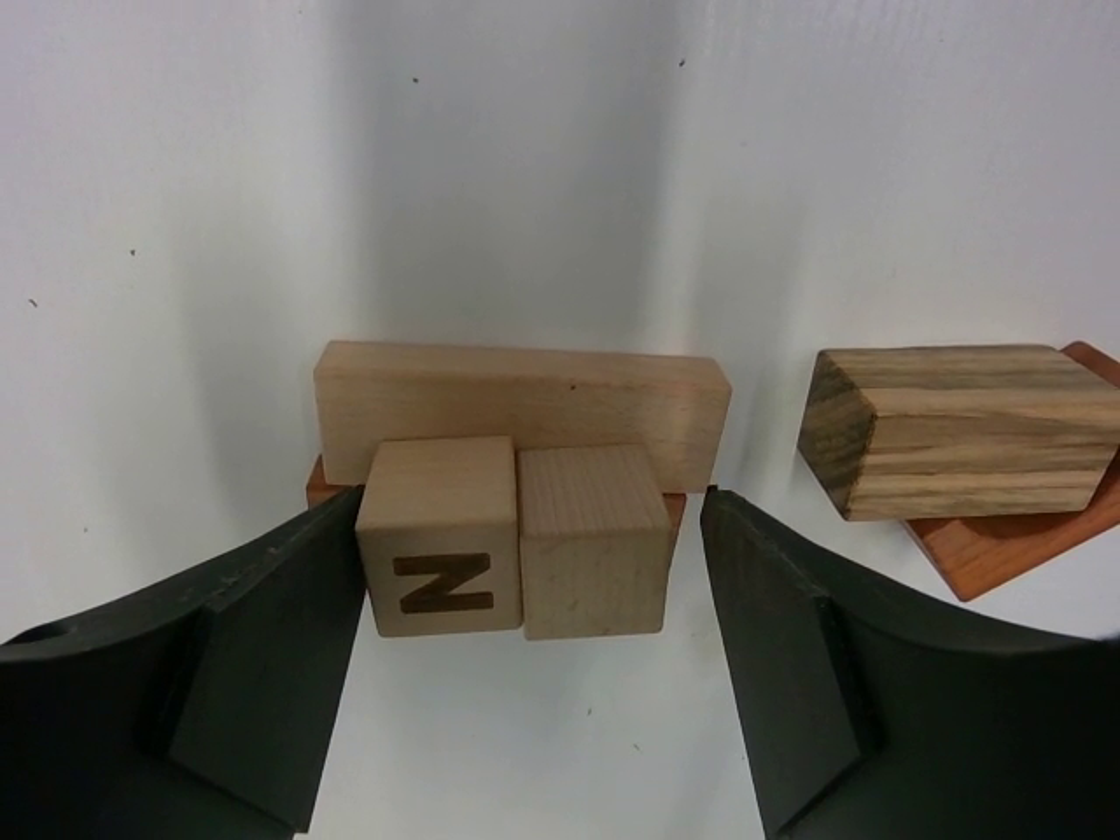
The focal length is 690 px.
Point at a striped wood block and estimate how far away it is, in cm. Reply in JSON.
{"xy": [963, 429], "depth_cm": 14.2}
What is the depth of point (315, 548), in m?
0.115
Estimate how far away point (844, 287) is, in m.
0.154
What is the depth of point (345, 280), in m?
0.144
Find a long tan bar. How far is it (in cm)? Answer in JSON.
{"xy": [522, 396], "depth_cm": 14.7}
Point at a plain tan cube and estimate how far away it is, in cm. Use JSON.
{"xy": [595, 539], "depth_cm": 12.9}
